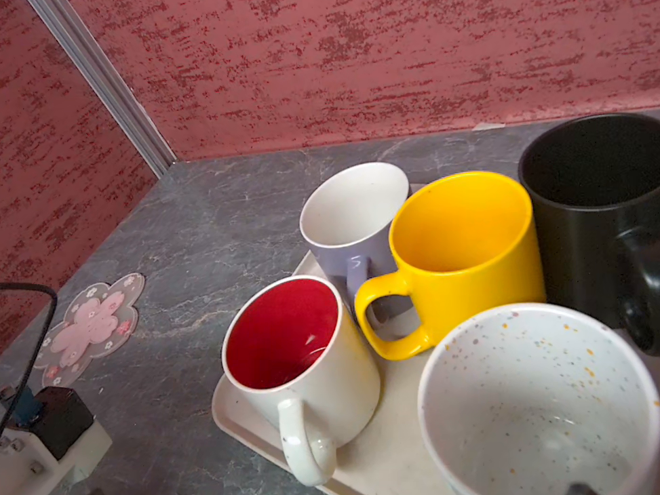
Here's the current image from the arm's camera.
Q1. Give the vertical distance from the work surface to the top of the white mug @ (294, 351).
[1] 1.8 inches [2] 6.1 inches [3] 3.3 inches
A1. 3

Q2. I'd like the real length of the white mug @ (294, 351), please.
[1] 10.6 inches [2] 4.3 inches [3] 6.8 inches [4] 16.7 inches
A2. 2

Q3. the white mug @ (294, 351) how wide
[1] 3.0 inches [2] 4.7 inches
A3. 1

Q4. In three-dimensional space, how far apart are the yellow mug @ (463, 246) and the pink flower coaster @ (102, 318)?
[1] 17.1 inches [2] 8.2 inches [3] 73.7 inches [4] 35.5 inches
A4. 1

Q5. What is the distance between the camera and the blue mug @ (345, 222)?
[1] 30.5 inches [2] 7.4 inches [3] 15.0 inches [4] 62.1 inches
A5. 3

